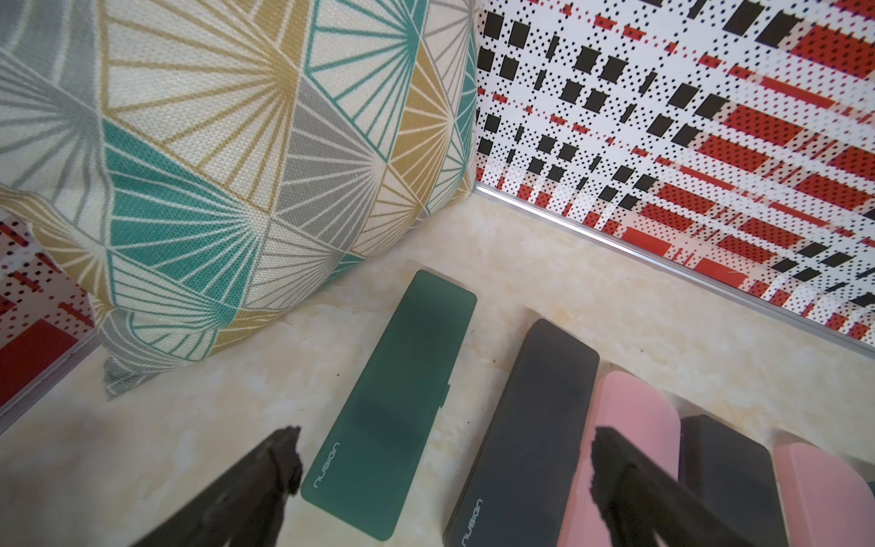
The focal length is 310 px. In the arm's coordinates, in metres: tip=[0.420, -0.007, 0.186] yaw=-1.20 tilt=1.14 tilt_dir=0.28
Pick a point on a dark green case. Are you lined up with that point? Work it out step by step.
Dark green case: pixel (360, 477)
Spot straight below the gripper: (400, 489)
Offset right in the picture: about -0.028 m
Offset up in the picture: about 0.007 m
Picture right, in the arm's axes = (cos(yaw), sin(yaw)) = (cos(-1.20), sin(-1.20)) = (0.362, -0.932)
Picture up, in the arm's axes = (-sin(yaw), cos(yaw)) = (0.932, 0.362)
Move = offset right * picture right + offset up * picture up = -0.028 * (0.362, -0.932) + 0.007 * (0.932, 0.362) = (-0.004, 0.029) m
New position = tip + move = (0.420, -0.007) + (-0.004, 0.029) = (0.416, 0.022) m
Length of the move = sqrt((-0.004)^2 + 0.029^2) = 0.029 m
Lined up (within 0.02 m)? 0.029 >= 0.02, so no
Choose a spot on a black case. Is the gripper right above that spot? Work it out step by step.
Black case: pixel (508, 511)
Spot straight below the gripper: (400, 489)
Offset right in the picture: about 0.076 m
Offset up in the picture: about -0.011 m
Picture right, in the arm's axes = (cos(yaw), sin(yaw)) = (cos(-1.20), sin(-1.20)) = (0.362, -0.932)
Picture up, in the arm's axes = (-sin(yaw), cos(yaw)) = (0.932, 0.362)
Move = offset right * picture right + offset up * picture up = 0.076 * (0.362, -0.932) + (-0.011) * (0.932, 0.362) = (0.017, -0.075) m
New position = tip + move = (0.420, -0.007) + (0.017, -0.075) = (0.437, -0.082) m
Length of the move = sqrt(0.017^2 + (-0.075)^2) = 0.077 m
Lined up (within 0.02 m)? 0.077 >= 0.02, so no
